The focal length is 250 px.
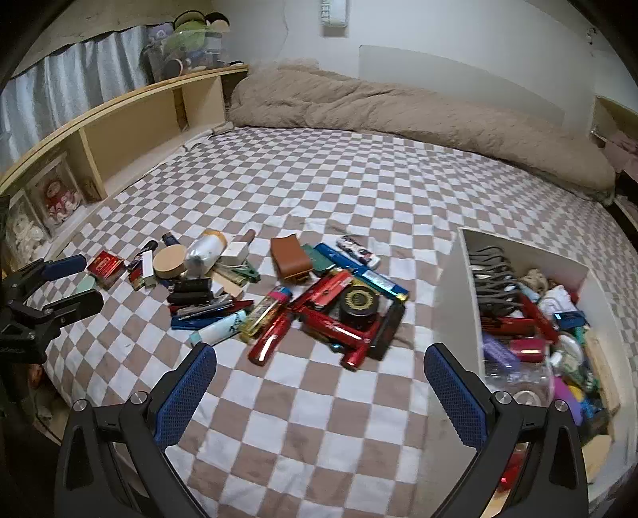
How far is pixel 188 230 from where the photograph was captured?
1.453ft

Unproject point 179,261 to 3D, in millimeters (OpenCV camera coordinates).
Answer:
(-225, -20, 343)

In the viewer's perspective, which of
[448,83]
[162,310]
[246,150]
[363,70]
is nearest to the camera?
[162,310]

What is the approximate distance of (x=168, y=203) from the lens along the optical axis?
20.00 inches

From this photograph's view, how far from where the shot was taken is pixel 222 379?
9.59 inches

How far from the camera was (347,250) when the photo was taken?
38.3cm

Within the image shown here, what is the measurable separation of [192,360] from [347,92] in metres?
1.104

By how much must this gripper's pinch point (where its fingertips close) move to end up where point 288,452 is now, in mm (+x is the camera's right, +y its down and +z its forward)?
(-33, 133, 60)

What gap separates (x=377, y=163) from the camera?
2.064ft

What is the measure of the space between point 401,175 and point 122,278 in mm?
672

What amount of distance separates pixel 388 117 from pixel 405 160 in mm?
306

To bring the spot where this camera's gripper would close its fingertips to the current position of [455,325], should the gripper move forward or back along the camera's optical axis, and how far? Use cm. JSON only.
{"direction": "forward", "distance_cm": 7.8}

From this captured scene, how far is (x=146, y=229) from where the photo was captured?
433mm

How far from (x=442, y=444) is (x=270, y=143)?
0.911 meters

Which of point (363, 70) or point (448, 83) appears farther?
point (363, 70)

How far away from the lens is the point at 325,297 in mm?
309

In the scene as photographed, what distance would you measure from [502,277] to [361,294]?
0.167 metres

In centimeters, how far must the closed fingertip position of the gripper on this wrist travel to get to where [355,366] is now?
14.4

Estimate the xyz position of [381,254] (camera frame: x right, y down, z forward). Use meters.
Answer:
(0.094, -0.031, 0.374)

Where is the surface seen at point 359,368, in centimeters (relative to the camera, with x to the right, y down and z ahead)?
(4.3, 10.4, 25.7)

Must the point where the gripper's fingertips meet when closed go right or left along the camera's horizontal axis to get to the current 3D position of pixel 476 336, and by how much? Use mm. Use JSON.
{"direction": "right", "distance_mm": 116}

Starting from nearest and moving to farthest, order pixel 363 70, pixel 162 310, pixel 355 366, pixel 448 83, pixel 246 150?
pixel 355 366
pixel 162 310
pixel 246 150
pixel 448 83
pixel 363 70

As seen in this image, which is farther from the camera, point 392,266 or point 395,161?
point 395,161

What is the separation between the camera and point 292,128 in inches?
35.39

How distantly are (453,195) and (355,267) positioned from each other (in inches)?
14.60

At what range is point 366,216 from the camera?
18.02 inches

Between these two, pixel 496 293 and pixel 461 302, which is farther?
pixel 461 302
